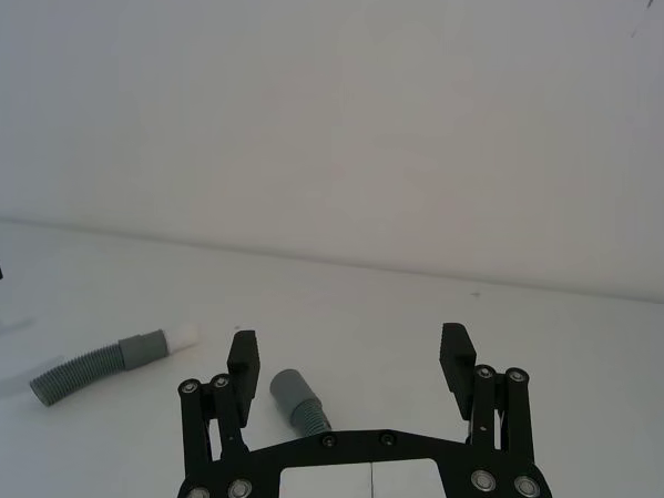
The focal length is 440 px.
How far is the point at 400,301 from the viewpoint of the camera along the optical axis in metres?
0.485

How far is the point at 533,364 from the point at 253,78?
1.365ft

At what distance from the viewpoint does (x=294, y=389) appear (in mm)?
330

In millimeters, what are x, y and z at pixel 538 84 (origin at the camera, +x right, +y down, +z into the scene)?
(206, -164, 431)

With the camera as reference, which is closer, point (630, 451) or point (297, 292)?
point (630, 451)

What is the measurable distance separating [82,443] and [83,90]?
41.9 centimetres

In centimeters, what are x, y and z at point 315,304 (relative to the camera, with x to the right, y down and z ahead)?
(-1.8, 6.1, 47.9)

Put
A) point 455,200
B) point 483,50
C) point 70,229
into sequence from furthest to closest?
1. point 70,229
2. point 455,200
3. point 483,50

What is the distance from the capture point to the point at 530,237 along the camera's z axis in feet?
1.695

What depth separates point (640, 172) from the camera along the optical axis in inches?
17.93

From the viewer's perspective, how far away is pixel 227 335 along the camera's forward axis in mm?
433

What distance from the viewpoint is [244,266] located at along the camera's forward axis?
548 mm

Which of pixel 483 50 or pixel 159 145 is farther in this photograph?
pixel 159 145

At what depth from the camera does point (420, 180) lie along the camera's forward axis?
50.8 centimetres

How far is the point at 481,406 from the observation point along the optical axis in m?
0.130

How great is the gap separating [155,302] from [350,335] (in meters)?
0.219

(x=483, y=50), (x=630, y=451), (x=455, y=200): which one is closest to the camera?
(x=630, y=451)

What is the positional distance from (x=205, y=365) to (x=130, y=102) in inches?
13.48

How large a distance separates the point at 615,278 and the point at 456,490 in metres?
0.524

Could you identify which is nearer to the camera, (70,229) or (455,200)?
(455,200)

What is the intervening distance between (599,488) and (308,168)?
0.412 metres

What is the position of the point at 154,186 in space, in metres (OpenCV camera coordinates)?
(-0.240, -0.084, 0.589)

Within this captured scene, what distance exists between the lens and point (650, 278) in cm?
51.1
